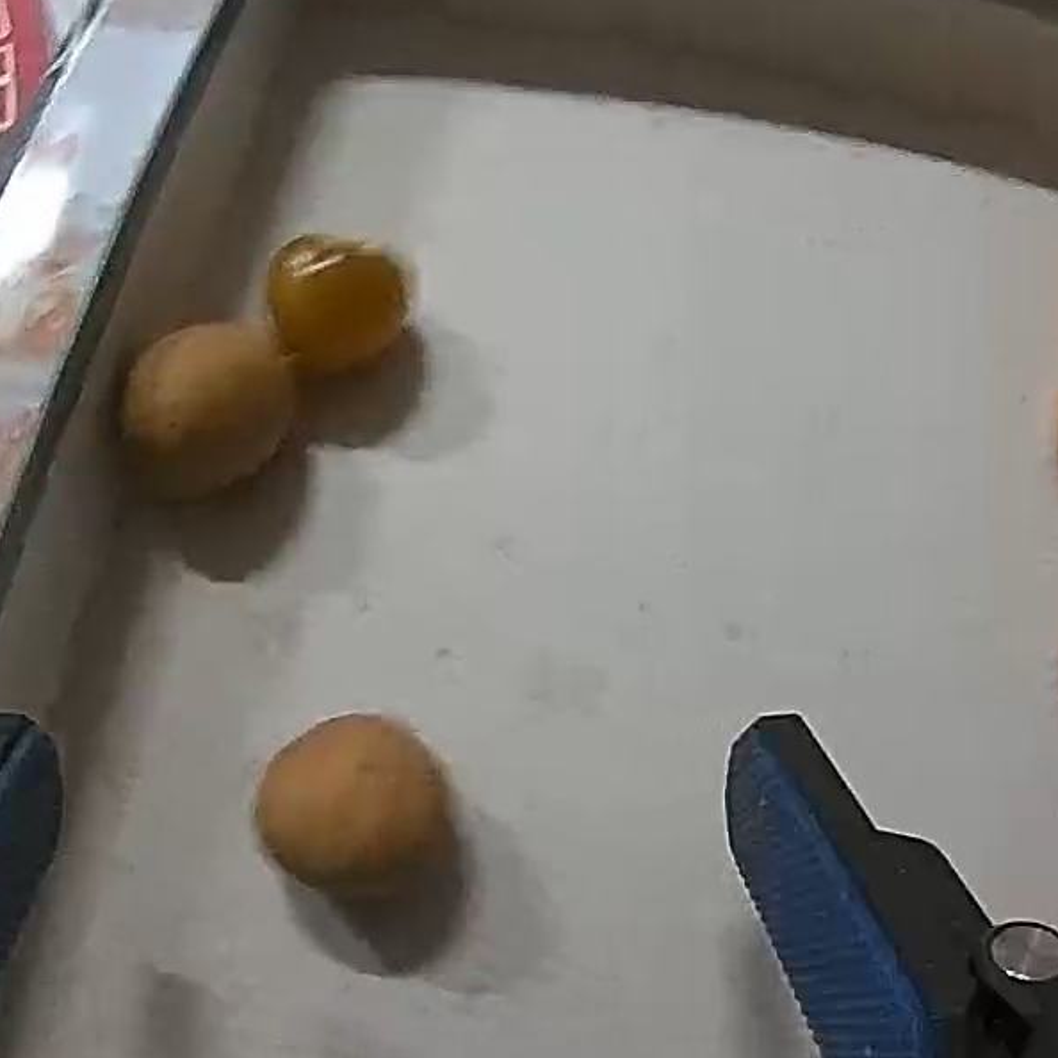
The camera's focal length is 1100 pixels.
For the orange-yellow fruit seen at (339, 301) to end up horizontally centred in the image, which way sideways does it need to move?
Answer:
right
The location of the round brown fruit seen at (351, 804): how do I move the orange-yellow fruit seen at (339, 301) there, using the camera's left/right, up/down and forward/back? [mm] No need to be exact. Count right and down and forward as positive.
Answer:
(+3, +66, -35)
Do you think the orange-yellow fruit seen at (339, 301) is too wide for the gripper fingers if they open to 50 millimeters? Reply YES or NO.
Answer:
NO
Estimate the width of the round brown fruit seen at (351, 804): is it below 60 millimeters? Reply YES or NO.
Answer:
YES
